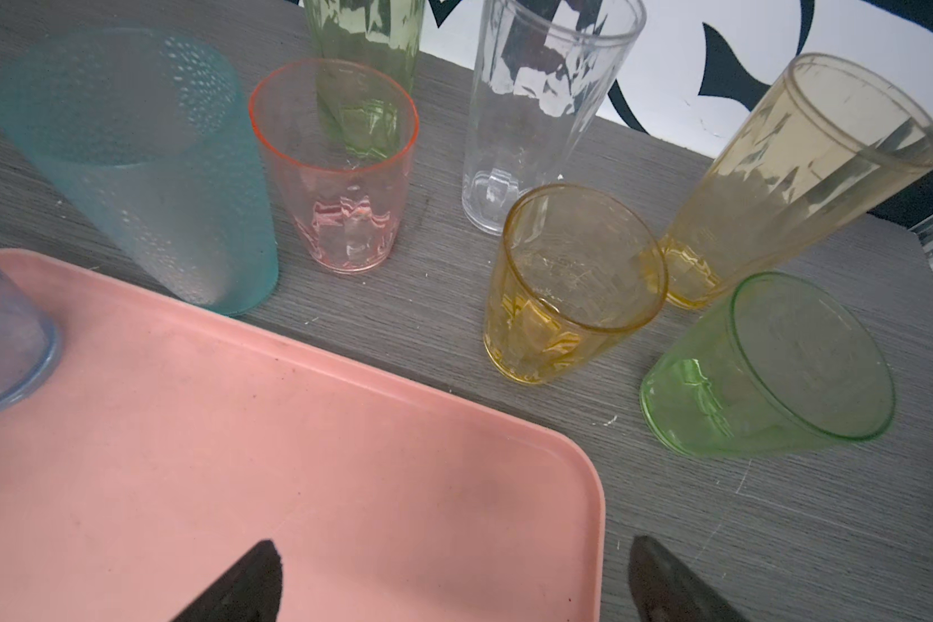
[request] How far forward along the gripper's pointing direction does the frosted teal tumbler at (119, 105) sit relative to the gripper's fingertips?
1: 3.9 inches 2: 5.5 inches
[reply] 2
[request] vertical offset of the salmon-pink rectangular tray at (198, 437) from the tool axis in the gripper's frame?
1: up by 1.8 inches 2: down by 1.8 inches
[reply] 2
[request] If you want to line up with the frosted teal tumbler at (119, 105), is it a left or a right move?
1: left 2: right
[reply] 1
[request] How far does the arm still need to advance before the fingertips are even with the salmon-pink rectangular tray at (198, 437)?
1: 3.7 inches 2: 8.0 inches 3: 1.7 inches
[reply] 1
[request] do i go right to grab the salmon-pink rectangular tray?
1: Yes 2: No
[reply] 2
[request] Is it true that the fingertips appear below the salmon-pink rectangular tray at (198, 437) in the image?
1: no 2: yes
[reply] 2
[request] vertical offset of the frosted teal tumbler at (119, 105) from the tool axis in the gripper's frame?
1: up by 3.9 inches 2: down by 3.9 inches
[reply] 1
